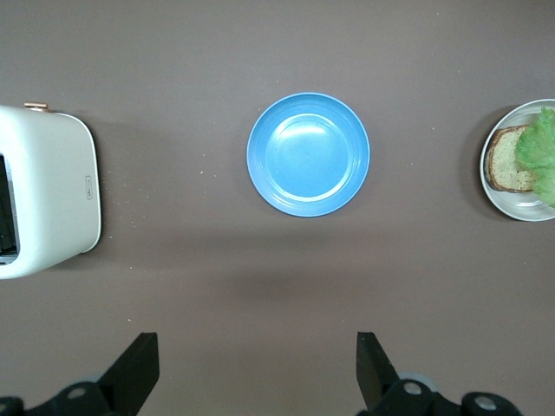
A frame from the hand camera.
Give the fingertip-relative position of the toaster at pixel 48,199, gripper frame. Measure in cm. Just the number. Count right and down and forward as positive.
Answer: (-29.6, -5.4, +28.0)
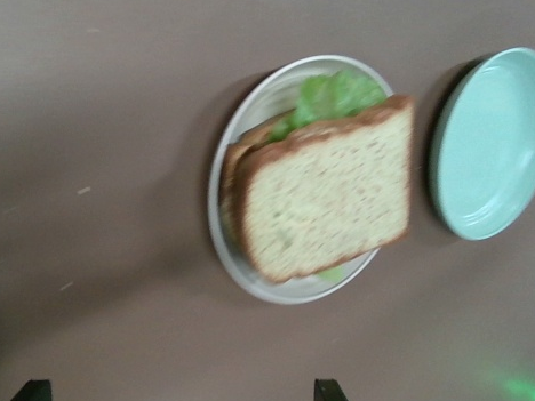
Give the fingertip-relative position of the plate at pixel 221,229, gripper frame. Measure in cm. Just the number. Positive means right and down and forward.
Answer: (+1.6, -4.1, +17.8)
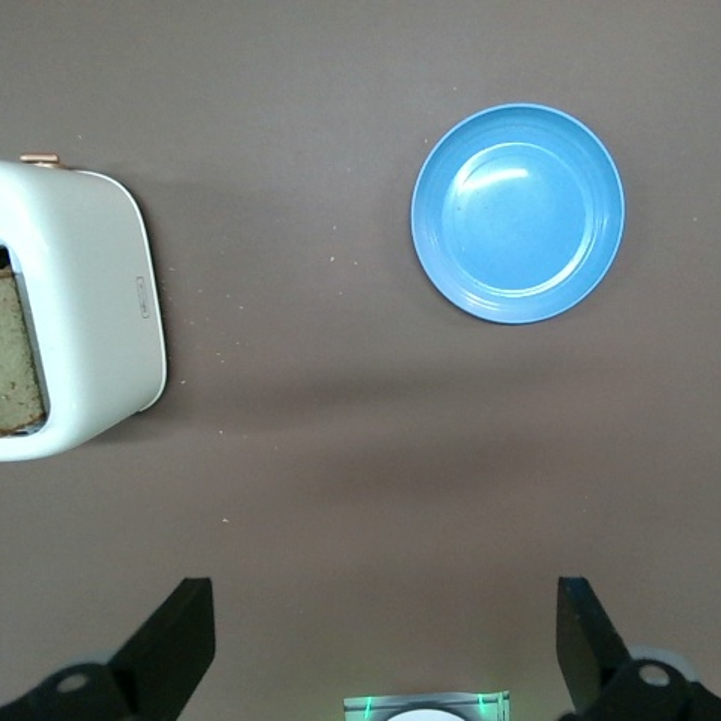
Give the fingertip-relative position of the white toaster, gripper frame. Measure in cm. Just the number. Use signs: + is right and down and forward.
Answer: (-24.9, -8.8, +29.3)
